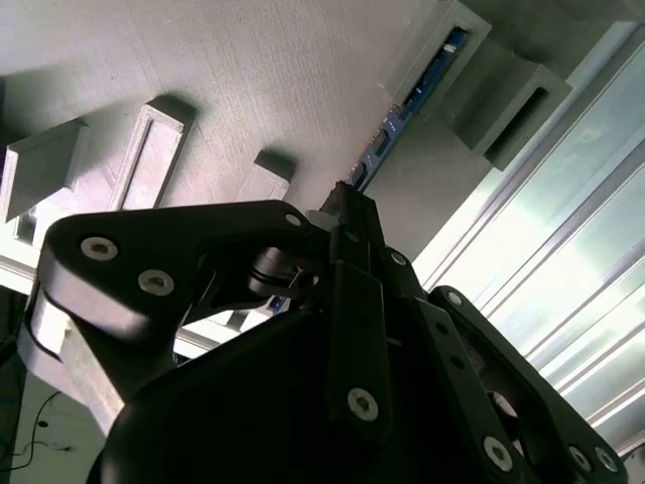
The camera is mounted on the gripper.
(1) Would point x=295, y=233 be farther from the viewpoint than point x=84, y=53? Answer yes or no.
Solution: no
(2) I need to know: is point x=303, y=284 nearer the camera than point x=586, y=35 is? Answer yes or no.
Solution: yes
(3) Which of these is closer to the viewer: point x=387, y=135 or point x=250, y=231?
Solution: point x=250, y=231
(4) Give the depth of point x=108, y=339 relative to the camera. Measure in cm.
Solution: Depth: 7.1 cm.
